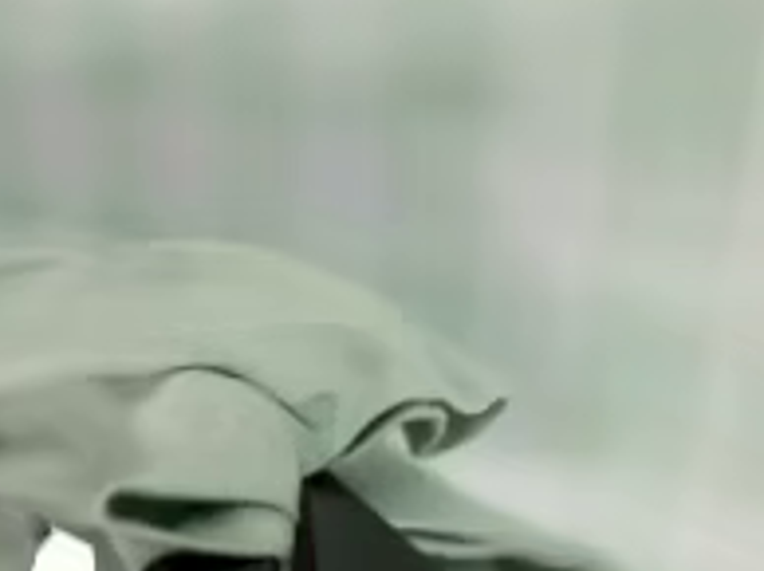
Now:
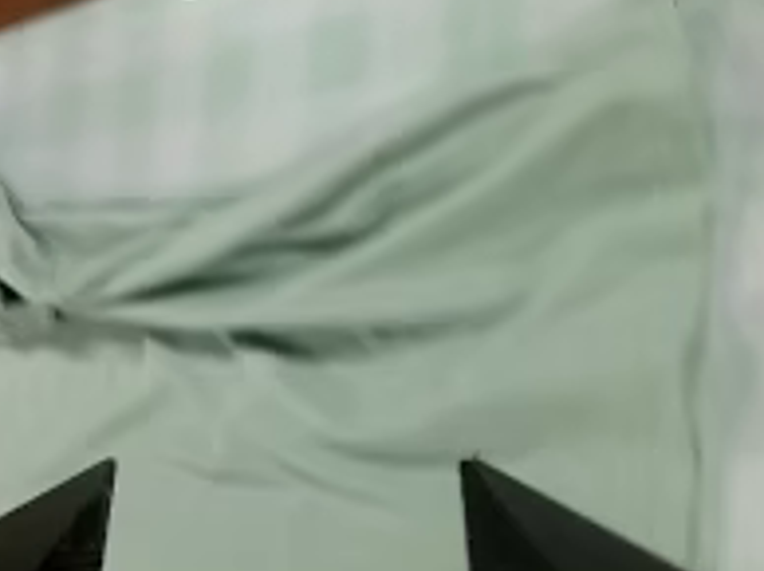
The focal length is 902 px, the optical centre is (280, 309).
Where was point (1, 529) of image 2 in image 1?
on the gripper
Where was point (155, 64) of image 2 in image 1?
out of view
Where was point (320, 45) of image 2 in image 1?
out of view
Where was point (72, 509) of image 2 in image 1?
on the gripper
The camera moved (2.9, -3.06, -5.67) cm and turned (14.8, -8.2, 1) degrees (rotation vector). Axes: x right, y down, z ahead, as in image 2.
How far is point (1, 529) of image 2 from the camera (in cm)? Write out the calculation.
In image 1: it moves with the camera, so can't triangulate
Depth by eye ~ 15.3 cm
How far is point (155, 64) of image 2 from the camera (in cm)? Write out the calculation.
In image 1: out of view, so can't triangulate
Depth by eye ~ 51.8 cm
